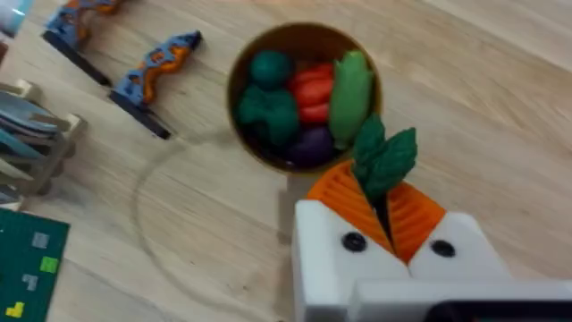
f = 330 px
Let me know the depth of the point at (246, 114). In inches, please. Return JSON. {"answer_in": 11.9}
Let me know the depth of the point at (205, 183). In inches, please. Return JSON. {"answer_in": 15.2}
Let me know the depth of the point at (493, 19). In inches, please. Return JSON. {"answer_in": 15.5}
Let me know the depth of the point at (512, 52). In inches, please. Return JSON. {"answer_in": 15.4}
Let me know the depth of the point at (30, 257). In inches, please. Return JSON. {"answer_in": 14.6}
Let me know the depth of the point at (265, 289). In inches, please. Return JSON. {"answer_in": 15.0}
